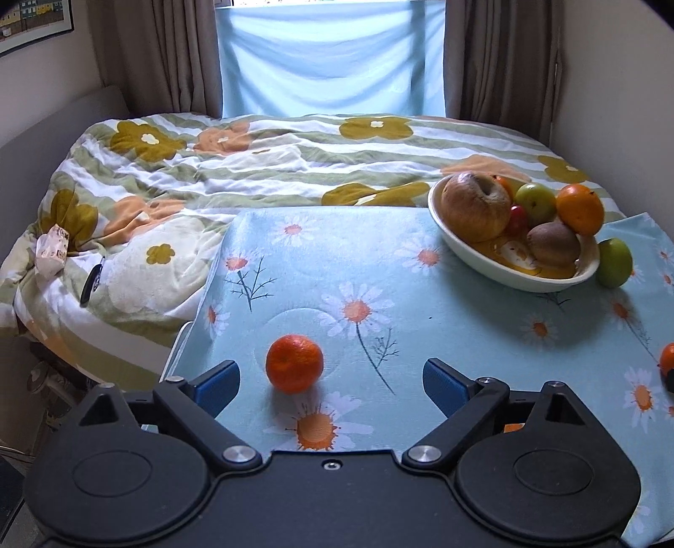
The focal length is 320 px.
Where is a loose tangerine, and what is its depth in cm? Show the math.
Location: (294, 363)
Opposite edges: (294, 334), (294, 394)
Apparent size = 394 - 334 = 60 px
Actual size ≈ 4.0 cm
Depth = focal length * actual size / apparent size = 320 * 4.0 / 60 = 21.3 cm
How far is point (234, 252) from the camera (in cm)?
31.3
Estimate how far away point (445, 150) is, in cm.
90.3
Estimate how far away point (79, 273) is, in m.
0.60
